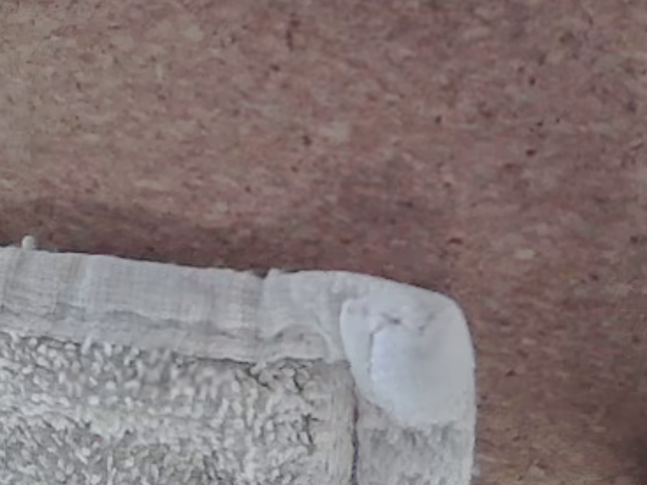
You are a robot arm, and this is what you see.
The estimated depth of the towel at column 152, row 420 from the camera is 10.8 centimeters.
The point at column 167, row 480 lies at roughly 11.1 centimeters from the camera.
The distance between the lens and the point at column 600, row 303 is 9.8 centimeters.
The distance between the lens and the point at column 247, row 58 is 9.9 centimeters.
